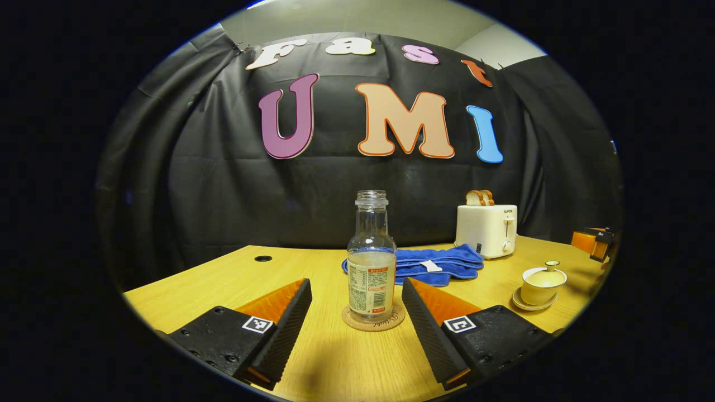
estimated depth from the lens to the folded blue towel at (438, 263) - 33.9 centimeters
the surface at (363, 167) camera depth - 55.6 centimeters
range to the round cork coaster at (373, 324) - 18.0 centimeters
